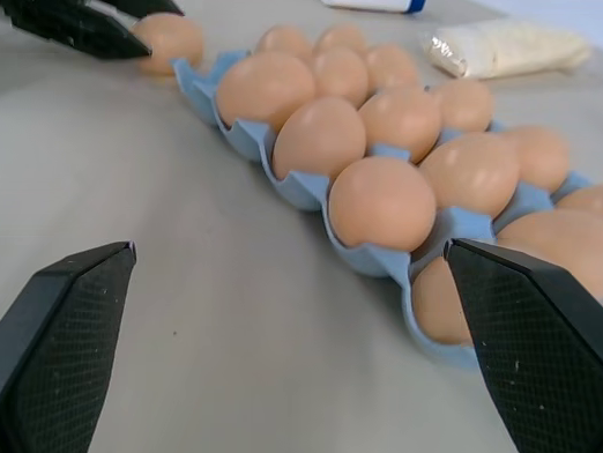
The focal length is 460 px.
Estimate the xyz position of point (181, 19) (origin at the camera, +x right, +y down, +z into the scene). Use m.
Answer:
(-0.083, -0.145, 0.312)

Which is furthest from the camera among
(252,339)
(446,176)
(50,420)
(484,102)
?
(484,102)

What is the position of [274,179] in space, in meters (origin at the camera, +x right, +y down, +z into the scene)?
(-0.013, -0.022, 0.216)

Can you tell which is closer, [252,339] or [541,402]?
[541,402]

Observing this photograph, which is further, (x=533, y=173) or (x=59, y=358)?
(x=533, y=173)

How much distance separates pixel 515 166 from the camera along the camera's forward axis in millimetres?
214

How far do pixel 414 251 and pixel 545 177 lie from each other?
0.092 metres

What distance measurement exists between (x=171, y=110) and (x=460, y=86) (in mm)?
173

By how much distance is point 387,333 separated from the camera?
18.5cm

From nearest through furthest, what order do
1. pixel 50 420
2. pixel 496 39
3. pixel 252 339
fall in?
pixel 50 420 < pixel 252 339 < pixel 496 39

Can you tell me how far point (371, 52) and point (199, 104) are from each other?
0.114 metres

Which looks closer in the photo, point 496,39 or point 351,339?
point 351,339

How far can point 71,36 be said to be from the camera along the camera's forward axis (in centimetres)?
28.1

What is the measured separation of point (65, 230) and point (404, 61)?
22.4 centimetres

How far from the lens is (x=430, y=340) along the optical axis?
0.169m

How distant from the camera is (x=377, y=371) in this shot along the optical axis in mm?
170

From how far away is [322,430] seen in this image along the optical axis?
14.9 cm

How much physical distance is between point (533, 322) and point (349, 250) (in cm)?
11.0

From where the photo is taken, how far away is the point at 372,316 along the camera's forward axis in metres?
0.191

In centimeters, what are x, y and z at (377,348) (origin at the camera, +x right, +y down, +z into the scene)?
(2.9, 4.6, 17.8)

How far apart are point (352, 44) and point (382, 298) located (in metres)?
0.196

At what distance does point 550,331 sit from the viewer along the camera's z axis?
71 millimetres

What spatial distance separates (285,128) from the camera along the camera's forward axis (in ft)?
0.712
